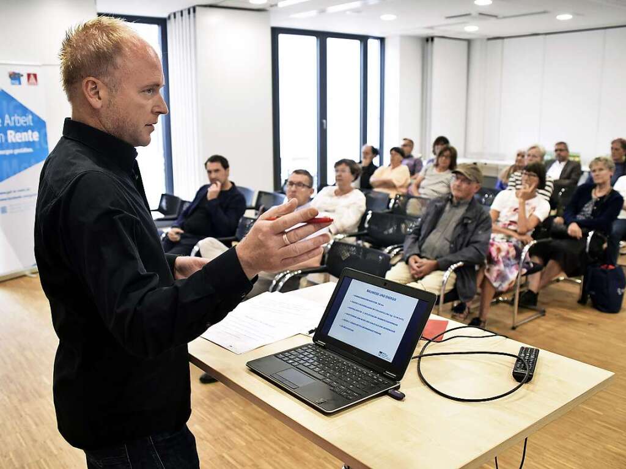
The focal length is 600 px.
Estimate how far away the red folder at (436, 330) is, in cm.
202.0
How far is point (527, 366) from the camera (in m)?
1.720
